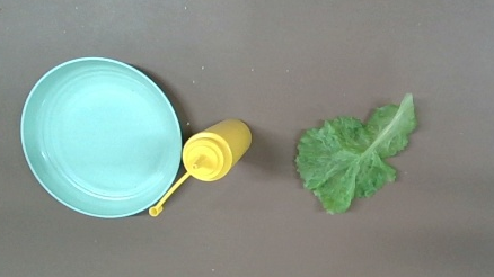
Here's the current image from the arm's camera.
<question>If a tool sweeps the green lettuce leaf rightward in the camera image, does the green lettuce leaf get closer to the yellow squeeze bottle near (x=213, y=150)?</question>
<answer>no</answer>
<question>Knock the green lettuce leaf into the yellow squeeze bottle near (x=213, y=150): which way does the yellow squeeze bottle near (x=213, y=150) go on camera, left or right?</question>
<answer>left</answer>
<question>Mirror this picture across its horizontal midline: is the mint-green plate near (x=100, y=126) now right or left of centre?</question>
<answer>left</answer>
